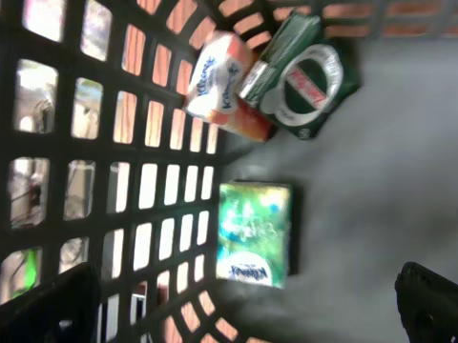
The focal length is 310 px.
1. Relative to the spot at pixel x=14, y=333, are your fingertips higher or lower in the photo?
higher
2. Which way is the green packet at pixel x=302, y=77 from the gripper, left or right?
right
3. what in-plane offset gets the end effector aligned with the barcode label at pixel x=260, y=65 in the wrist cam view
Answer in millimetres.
10 to the right / 47 up
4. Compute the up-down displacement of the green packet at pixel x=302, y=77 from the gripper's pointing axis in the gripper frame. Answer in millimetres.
39 up
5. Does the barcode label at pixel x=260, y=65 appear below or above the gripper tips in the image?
above
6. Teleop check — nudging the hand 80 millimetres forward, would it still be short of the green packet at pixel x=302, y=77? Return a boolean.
true
